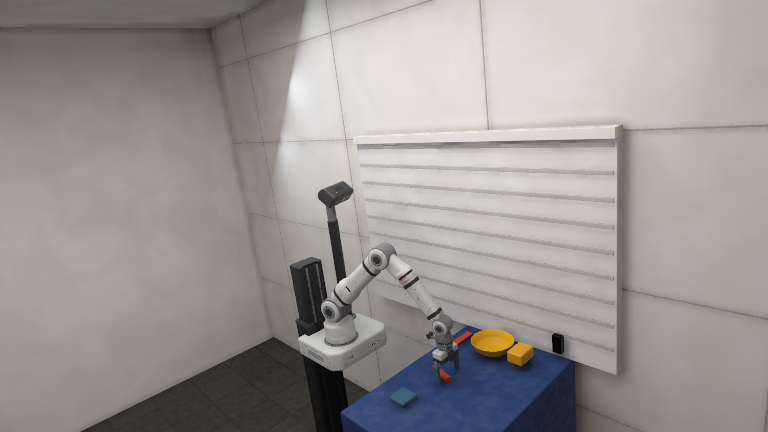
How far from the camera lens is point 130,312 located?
3391 mm

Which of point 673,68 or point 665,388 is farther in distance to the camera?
point 665,388

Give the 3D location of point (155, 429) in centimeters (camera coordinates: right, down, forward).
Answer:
(-158.1, 147.8, 316.6)

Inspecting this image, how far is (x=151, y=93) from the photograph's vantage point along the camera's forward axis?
334.0 centimetres

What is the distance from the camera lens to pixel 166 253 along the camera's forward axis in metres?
3.524

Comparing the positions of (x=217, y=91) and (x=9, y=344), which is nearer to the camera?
(x=9, y=344)

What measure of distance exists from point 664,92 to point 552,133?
0.372m

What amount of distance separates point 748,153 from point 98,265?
11.966 feet

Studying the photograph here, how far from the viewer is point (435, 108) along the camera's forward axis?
216.9cm

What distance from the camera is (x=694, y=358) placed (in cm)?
161.9

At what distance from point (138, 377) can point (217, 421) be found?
0.801 meters

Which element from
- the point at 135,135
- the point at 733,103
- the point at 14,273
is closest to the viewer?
the point at 733,103

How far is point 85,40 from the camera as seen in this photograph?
3036 mm

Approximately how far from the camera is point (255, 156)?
3.593 meters

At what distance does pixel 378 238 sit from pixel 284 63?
131.8cm

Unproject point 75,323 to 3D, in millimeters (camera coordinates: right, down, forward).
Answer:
(-2130, 742, 3159)

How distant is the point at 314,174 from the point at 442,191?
1.144 meters

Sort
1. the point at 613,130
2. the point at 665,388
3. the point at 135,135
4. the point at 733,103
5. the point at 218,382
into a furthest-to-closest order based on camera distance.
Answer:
1. the point at 218,382
2. the point at 135,135
3. the point at 665,388
4. the point at 613,130
5. the point at 733,103

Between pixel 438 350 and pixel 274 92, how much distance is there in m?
2.138

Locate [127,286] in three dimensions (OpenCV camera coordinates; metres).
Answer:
(-1.884, 0.518, 3.359)

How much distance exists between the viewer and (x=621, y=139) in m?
1.593

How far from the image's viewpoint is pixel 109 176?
3.210 meters

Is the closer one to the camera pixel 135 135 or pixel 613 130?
pixel 613 130
